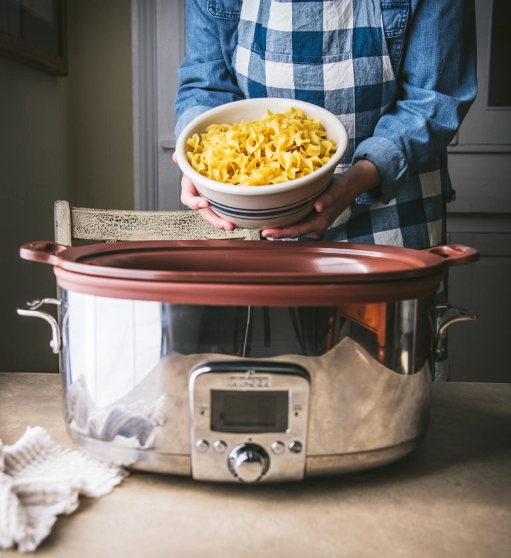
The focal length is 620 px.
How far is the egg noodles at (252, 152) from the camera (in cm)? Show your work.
Opposite edges: (191, 167), (327, 133)
Real size ≈ 18.2 cm
Size in pixels = √((327 - 191)² + (167 - 133)²) = 140 px
Depth = focal length · real size / size in pixels = 620 · 18.2 / 140 = 80.6 cm
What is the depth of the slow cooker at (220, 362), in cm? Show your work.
Opposite edges: (28, 307), (471, 319)
Real size ≈ 38.2 cm
Size in pixels = √((471 - 28)² + (319 - 307)²) = 443 px
Depth = focal length · real size / size in pixels = 620 · 38.2 / 443 = 53.5 cm
